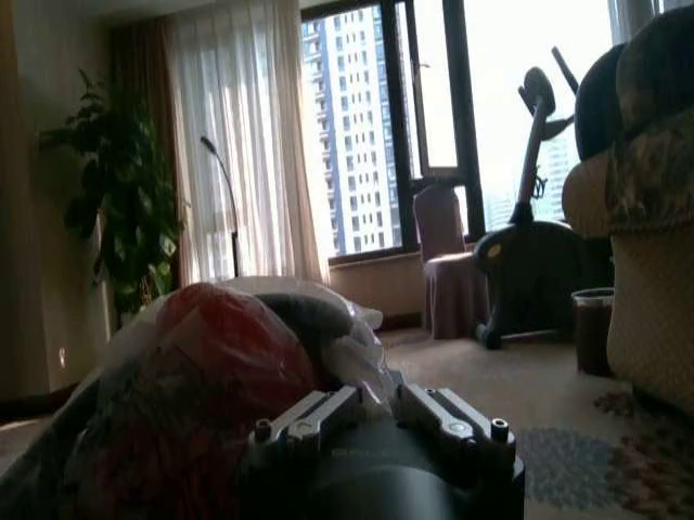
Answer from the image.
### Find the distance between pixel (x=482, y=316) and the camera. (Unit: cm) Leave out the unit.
233.5

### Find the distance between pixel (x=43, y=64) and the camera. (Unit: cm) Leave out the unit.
234.0

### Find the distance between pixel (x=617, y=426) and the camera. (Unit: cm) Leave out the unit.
103.1

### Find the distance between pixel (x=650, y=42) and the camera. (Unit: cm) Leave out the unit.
98.3

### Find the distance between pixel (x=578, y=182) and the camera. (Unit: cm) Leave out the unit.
114.0

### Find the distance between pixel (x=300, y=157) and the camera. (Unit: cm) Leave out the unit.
294.6

